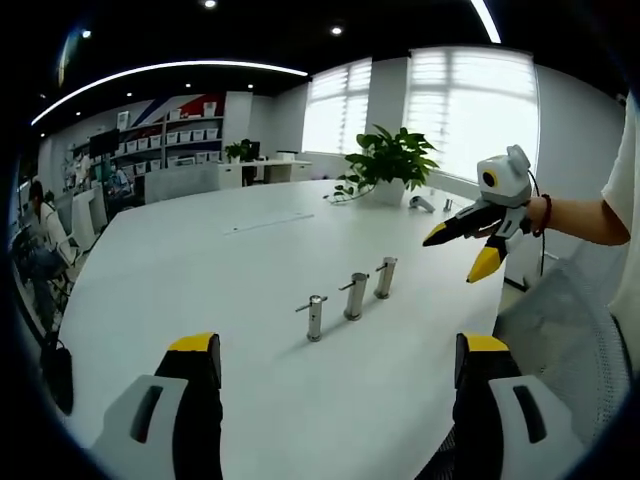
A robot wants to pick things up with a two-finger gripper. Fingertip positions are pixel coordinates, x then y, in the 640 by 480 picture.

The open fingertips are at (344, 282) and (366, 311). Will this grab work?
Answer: Yes

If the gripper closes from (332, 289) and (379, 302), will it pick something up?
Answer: Yes

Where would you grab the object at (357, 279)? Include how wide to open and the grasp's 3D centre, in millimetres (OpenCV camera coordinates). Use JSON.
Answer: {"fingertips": [[337, 292], [373, 301]], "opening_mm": 48, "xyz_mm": [27, 68, 264]}

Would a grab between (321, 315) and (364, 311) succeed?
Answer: No

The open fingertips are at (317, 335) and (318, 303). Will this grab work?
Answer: Yes

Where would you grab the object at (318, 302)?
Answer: [[291, 327], [331, 313]]

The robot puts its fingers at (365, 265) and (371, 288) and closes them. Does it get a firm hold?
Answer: No

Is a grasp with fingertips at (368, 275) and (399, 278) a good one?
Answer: Yes

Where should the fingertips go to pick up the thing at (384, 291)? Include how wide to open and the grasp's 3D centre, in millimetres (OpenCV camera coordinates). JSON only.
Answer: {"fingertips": [[365, 281], [404, 275]], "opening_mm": 73, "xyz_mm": [80, 52, 316]}

